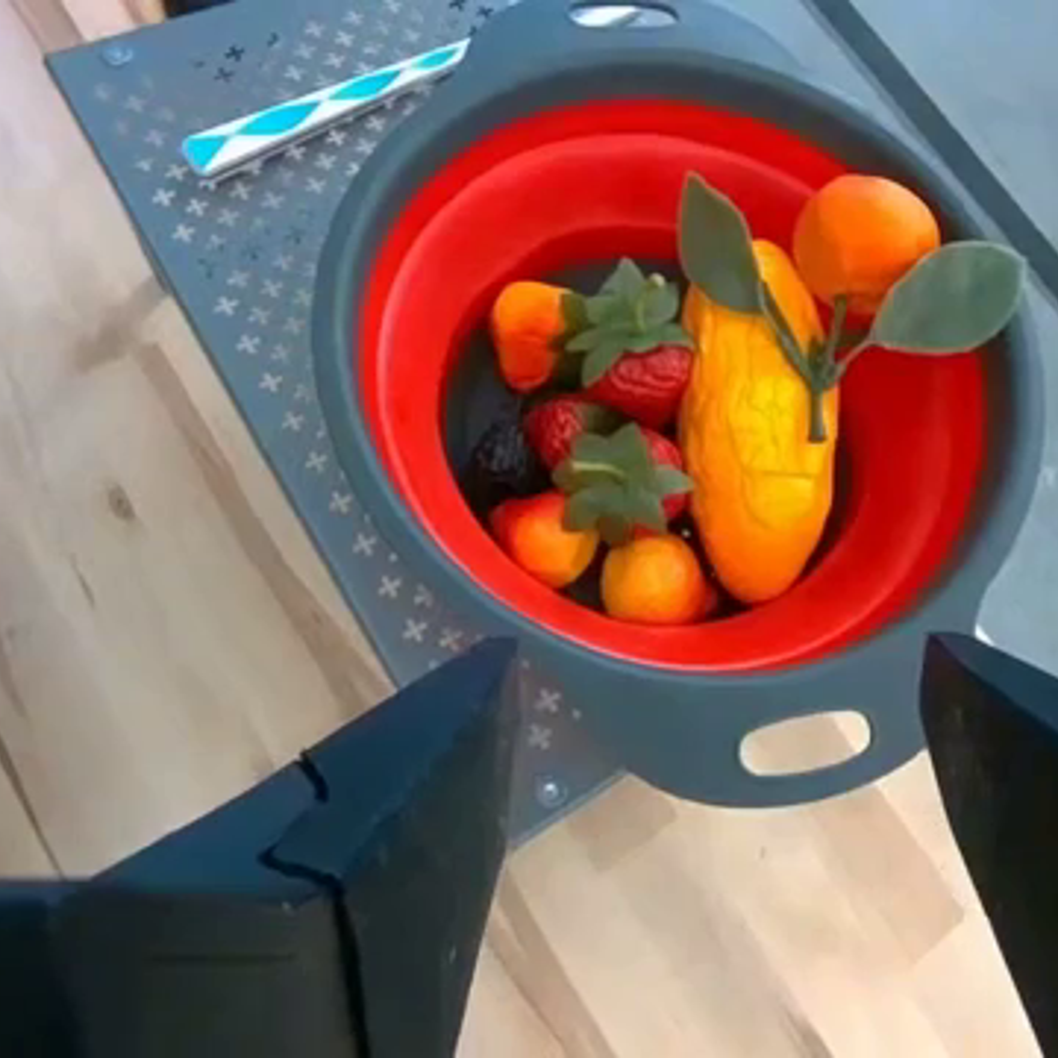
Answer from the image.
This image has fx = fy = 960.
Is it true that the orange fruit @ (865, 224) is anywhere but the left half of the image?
yes
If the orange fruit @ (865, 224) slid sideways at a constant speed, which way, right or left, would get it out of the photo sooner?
right
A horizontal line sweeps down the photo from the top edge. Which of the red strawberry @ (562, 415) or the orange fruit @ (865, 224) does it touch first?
the orange fruit
